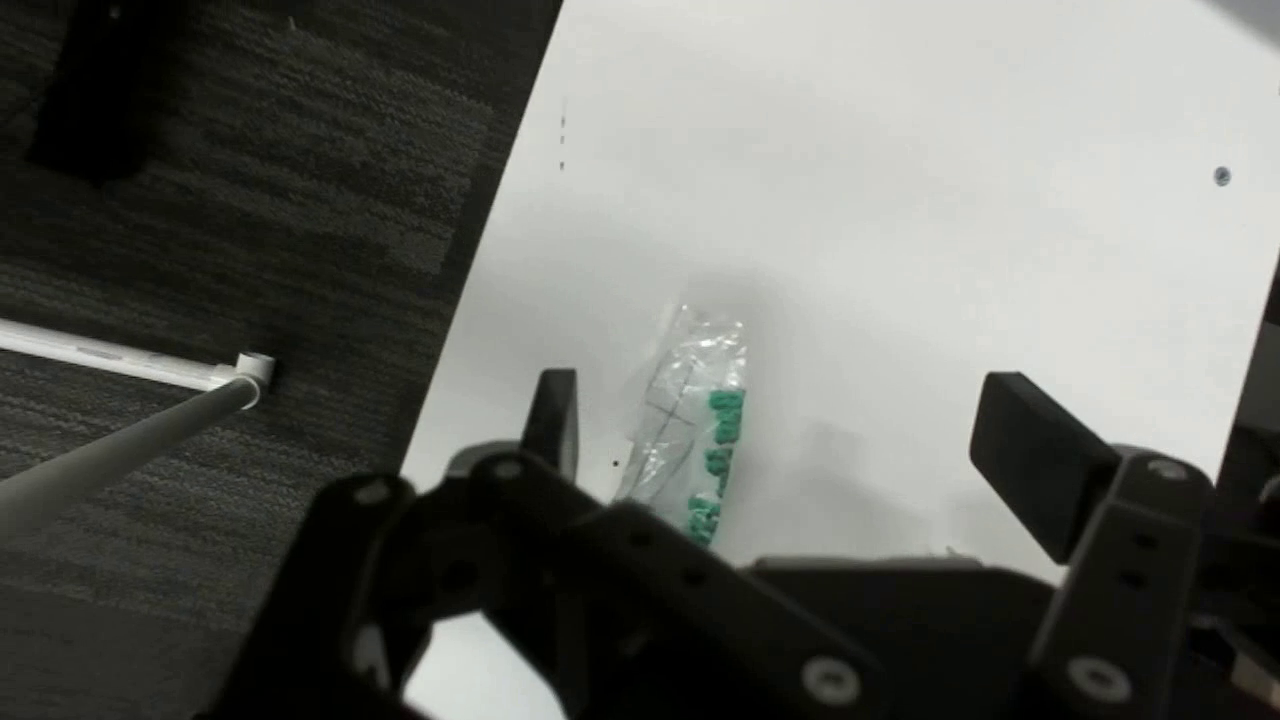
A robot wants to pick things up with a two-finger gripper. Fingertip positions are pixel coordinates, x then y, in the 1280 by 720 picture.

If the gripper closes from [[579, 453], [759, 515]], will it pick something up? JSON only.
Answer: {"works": true}

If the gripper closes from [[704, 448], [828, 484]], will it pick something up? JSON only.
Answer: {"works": false, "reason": "finger_hits_object"}

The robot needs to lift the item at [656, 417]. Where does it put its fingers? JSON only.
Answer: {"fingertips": [[622, 395], [755, 430]]}

